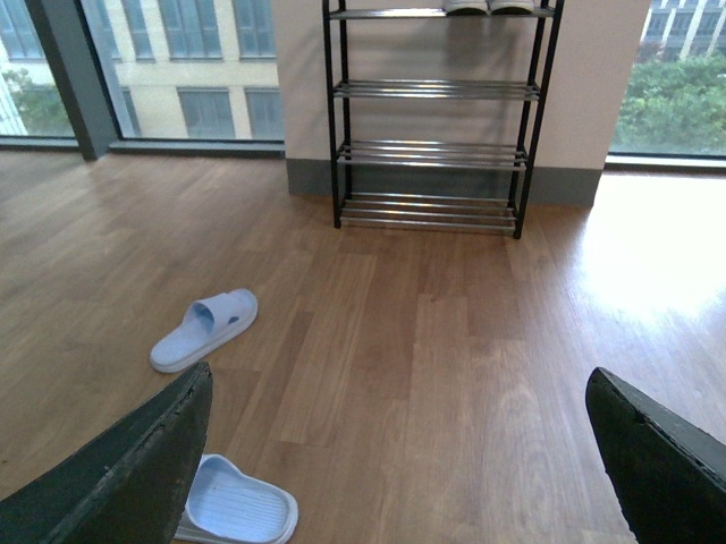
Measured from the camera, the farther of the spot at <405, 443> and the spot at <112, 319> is the spot at <112, 319>.
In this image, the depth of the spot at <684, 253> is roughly 114.0 cm.
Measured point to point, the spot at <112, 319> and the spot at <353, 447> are 57.8 cm apart.
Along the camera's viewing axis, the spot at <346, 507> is 59.9 cm out.
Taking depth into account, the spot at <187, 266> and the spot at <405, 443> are 68.3 cm apart.
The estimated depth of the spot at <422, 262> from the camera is 109.4 cm.
